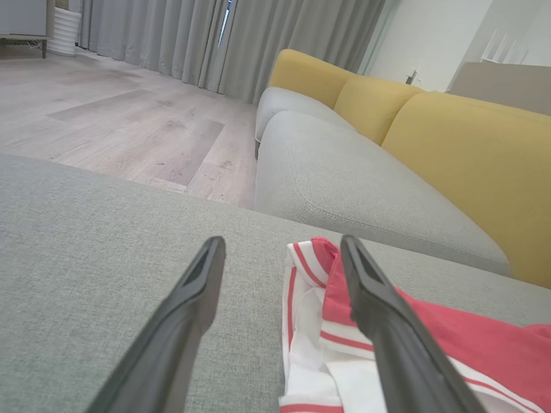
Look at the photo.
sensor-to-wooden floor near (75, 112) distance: 58.3 inches
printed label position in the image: Not found
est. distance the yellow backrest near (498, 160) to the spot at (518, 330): 31.0 inches
